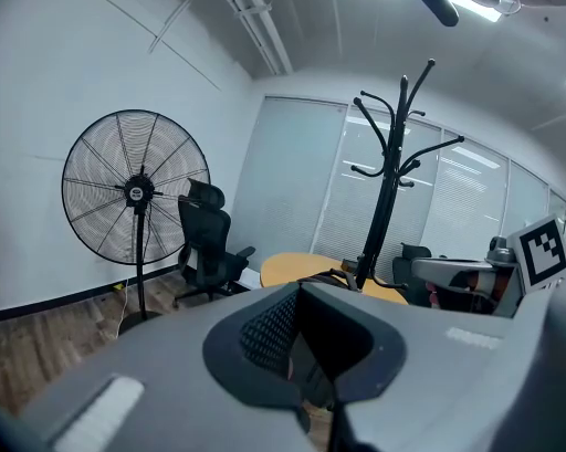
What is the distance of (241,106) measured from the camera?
170.0cm

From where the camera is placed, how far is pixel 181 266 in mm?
1247

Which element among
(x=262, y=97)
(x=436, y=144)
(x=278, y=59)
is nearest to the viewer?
(x=436, y=144)

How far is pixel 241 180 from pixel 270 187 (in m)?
0.39

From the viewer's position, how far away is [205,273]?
1.20 m

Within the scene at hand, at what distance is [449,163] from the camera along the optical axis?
114.3 centimetres

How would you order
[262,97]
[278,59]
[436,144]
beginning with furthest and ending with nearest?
1. [262,97]
2. [278,59]
3. [436,144]

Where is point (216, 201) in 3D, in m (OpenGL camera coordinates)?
(-0.435, 0.151, -1.043)

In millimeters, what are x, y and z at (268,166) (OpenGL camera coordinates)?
(-173, 661, -1774)

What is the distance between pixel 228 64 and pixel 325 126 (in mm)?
1295

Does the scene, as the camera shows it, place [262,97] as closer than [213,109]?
No

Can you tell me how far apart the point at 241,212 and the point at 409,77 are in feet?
8.35

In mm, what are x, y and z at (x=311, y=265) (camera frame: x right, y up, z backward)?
(206, -298, -1219)

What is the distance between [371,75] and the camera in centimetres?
125.9

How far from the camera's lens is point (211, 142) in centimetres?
152.4

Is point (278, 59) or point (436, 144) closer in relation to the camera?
point (436, 144)

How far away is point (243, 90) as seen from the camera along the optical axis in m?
1.63

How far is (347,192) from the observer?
1542mm

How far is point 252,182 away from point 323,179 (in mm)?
801

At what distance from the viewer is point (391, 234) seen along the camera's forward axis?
56.79 inches

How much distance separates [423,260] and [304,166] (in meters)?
1.63

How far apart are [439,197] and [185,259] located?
2.37 metres
